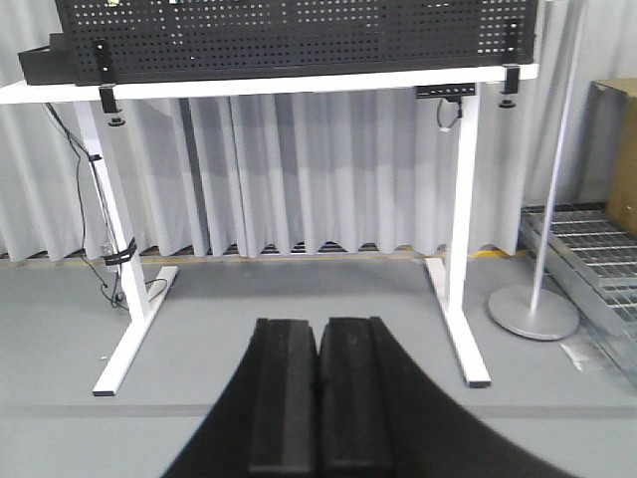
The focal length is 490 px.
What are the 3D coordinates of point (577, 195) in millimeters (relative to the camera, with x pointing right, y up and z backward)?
(1096, 118, -2093)

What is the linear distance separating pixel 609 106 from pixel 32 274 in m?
2.384

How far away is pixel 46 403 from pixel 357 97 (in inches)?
53.95

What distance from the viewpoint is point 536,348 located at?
149.5 cm

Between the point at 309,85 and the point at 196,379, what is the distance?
0.906 metres

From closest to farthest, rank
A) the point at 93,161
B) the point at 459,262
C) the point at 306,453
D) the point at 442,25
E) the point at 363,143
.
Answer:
the point at 306,453 → the point at 442,25 → the point at 93,161 → the point at 459,262 → the point at 363,143

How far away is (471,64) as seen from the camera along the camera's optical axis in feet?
3.520

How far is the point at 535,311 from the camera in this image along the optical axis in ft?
5.315

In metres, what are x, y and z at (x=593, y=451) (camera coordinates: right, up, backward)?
(0.646, -0.534, -1.162)

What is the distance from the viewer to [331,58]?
1063mm

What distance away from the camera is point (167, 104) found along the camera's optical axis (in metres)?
1.805

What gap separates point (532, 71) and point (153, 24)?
805mm

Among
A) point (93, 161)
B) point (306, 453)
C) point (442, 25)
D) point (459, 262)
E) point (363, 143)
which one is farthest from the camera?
point (363, 143)

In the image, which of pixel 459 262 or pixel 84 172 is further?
pixel 84 172

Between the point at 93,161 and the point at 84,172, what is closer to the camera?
the point at 93,161

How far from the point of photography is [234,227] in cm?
201.6

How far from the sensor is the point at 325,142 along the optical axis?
6.151 ft

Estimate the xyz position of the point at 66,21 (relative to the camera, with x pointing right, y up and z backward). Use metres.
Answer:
(-0.523, 0.422, -1.035)

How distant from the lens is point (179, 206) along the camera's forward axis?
2.009 meters

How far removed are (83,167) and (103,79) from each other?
95.4cm

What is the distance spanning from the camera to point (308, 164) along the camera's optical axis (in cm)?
186.9

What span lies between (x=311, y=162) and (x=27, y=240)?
49.30 inches
